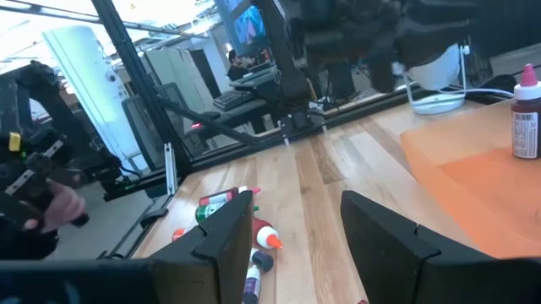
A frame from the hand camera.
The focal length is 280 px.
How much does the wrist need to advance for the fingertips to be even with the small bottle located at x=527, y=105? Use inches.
About 9.4 in.
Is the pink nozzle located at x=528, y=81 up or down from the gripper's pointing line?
Up.
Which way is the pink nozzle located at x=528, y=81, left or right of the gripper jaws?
Right.
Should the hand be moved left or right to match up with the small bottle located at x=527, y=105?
Right.
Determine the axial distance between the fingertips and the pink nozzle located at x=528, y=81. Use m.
About 0.242 m.
